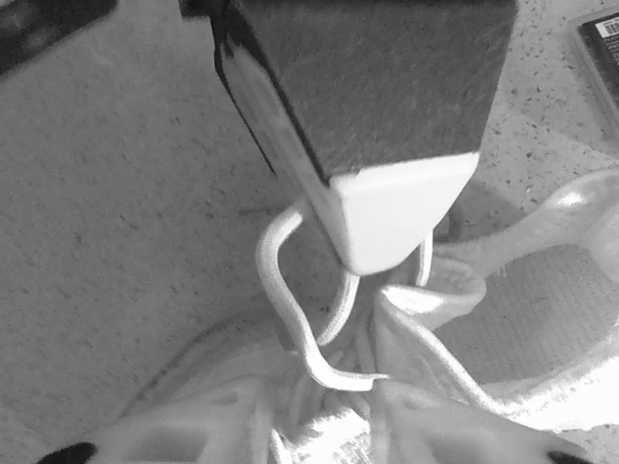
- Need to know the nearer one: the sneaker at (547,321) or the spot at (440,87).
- The spot at (440,87).
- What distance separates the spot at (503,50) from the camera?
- 94 mm.
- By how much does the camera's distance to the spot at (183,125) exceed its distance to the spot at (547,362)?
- 132 mm.
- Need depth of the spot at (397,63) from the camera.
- 88 mm.
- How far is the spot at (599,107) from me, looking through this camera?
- 221 mm.
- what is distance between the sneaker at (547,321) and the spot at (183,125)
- 251 mm.
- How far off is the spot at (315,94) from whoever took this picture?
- 85 mm.
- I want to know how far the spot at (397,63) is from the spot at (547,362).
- 149 mm.
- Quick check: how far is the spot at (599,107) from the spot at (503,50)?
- 165 mm.
